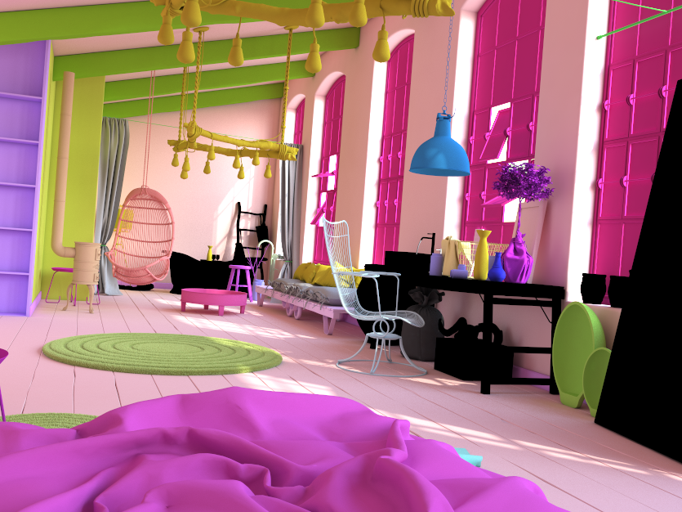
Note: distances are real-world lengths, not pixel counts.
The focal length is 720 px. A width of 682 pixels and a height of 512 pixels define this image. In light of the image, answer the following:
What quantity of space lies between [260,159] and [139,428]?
40.3 feet

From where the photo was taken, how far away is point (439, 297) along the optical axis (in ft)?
22.3

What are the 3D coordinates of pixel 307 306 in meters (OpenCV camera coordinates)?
(-0.41, 0.62, 8.93)

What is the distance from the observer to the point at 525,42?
6.67 m

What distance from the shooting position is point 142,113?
13.1m

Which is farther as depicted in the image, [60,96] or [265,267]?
[265,267]

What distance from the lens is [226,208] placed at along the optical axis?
13877 mm

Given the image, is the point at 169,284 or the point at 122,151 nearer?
the point at 122,151

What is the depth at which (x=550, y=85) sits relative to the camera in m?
5.90

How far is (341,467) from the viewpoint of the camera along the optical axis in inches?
66.8

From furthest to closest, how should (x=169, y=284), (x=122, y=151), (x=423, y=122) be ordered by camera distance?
(x=169, y=284) > (x=122, y=151) > (x=423, y=122)

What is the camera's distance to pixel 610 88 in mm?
5527

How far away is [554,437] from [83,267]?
6189mm

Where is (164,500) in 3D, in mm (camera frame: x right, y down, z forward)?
(-367, 509, 1506)

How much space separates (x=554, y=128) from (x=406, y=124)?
3.41 meters

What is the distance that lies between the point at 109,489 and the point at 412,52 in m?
8.14

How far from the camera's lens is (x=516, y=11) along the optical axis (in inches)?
269

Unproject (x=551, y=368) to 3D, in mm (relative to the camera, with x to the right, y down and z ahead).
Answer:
(1592, 849, 5492)

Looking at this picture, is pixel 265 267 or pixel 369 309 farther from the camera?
pixel 265 267

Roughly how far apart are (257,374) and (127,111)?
903 centimetres

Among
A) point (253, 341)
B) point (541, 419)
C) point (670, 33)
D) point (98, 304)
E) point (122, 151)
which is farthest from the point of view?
point (122, 151)

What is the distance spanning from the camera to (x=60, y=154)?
847 cm

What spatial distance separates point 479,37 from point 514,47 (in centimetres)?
73
